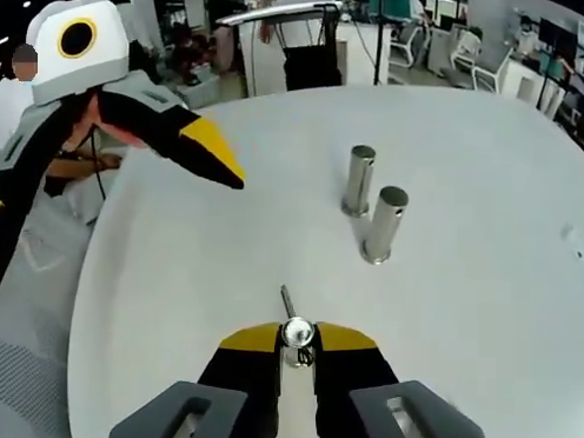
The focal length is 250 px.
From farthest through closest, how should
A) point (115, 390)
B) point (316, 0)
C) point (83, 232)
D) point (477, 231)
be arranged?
point (316, 0), point (83, 232), point (477, 231), point (115, 390)

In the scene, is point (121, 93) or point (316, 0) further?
point (316, 0)

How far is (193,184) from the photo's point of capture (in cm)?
27.0

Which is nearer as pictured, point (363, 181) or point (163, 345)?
point (163, 345)

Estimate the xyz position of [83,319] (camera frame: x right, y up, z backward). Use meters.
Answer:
(-0.194, -0.096, -0.157)

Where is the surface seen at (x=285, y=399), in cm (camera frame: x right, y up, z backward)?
(-0.3, -11.3, -12.7)

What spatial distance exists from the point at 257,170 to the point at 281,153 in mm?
41

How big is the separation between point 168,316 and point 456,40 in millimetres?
3611

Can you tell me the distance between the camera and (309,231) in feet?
0.707

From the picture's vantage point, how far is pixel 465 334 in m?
0.139

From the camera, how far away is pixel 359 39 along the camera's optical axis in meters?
1.505

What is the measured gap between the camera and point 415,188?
24.3 cm

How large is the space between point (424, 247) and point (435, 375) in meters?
0.108

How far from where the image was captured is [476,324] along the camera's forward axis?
0.468 ft

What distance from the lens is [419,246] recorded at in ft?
0.643

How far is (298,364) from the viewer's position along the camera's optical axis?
14.2 centimetres

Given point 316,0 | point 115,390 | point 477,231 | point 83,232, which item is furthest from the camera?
point 316,0

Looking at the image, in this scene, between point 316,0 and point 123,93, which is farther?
point 316,0

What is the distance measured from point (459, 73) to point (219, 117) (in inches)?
101.42

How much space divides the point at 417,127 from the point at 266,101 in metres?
0.262

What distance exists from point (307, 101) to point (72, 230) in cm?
40.8

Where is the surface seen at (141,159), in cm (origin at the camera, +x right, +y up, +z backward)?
(-22.7, 9.0, -32.2)

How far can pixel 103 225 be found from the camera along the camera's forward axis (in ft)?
0.775
